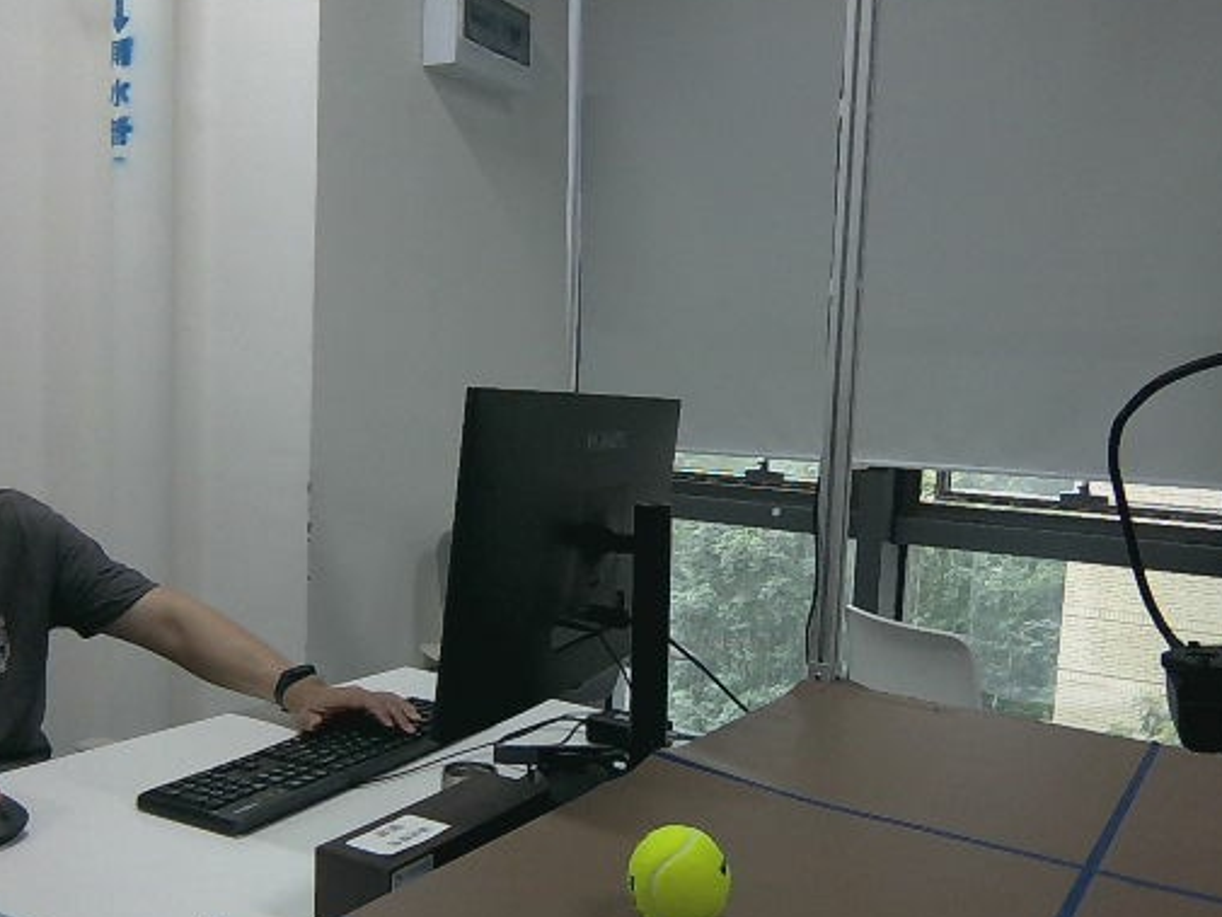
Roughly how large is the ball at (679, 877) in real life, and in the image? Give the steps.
Actual size ≈ 6.5 cm
Endpoints: (642, 915), (716, 842)
Size in pixels = √((716 − 642)² + (915 − 842)²) = 104 px
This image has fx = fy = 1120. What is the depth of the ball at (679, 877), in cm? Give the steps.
Depth = focal length × actual size ÷ size in pixels = 1120 × 6.5 ÷ 104 = 70.0 cm
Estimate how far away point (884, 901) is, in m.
0.794
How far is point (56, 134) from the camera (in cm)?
230.5
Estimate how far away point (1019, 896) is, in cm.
81.5
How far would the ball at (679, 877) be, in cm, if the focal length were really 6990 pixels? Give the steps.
Depth = focal length × actual size ÷ size in pixels = 6990 × 6.5 ÷ 104 = 436.9 cm
